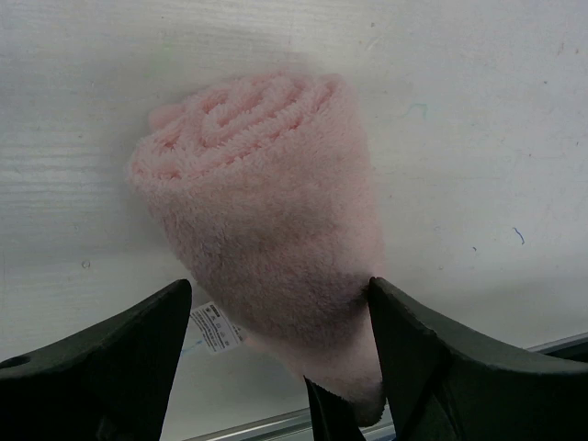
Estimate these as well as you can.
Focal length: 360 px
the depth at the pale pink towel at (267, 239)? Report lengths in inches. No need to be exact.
5 inches

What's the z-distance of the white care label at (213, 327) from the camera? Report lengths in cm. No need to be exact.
22 centimeters

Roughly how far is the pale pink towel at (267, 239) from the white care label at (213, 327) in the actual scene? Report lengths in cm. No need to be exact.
11 centimeters

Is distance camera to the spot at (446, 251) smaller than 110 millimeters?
no

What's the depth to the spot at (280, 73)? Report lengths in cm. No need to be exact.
17 centimeters

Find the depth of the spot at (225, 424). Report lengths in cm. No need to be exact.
26 centimeters

